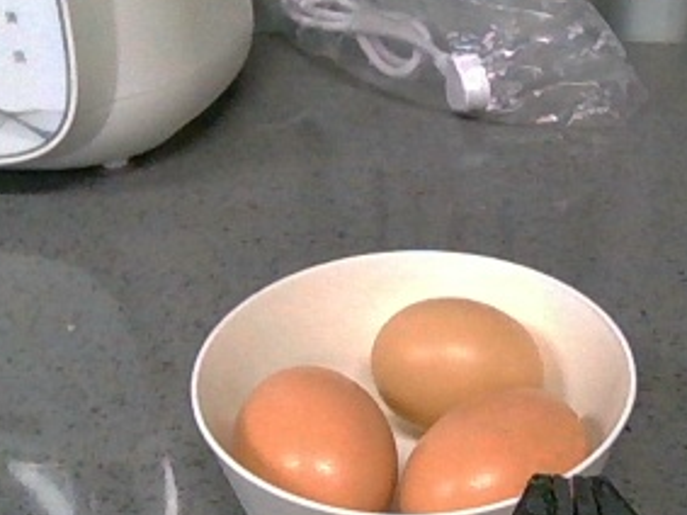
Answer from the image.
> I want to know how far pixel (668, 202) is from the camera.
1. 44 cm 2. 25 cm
1. 44 cm
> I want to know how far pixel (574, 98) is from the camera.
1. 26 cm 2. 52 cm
2. 52 cm
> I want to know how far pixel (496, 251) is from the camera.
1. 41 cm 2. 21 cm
1. 41 cm
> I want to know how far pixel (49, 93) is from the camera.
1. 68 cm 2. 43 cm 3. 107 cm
2. 43 cm
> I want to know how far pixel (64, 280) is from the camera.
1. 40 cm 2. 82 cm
1. 40 cm
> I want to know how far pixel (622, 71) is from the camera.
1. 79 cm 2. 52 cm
2. 52 cm
